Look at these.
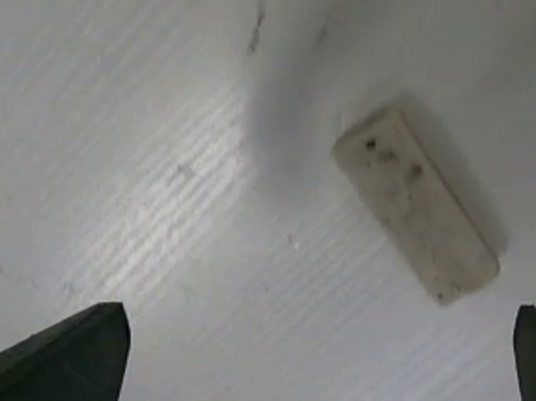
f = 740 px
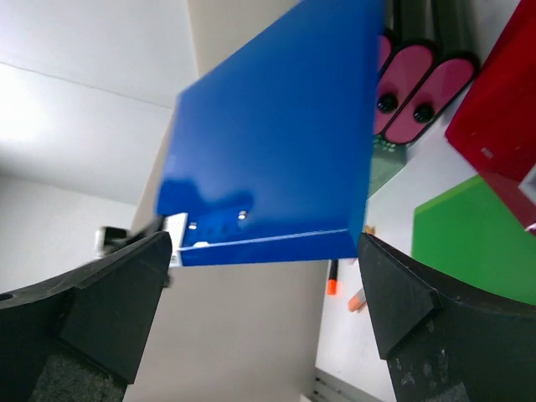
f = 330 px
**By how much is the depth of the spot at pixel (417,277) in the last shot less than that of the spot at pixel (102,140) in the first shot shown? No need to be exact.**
119 mm

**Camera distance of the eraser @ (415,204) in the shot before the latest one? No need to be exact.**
194 mm

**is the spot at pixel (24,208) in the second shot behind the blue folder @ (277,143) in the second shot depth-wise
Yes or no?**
Yes

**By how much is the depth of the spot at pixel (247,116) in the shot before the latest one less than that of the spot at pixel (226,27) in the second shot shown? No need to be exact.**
561 mm

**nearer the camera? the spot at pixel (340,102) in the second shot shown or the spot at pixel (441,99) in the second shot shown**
The spot at pixel (340,102) in the second shot shown

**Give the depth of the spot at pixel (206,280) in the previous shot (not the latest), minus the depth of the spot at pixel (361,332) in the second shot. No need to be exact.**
-377 mm

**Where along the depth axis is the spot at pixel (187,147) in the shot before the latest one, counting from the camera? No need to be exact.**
207 mm

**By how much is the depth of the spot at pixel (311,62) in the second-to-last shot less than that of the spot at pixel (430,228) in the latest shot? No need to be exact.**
267 mm

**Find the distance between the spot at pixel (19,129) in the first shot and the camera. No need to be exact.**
215 mm

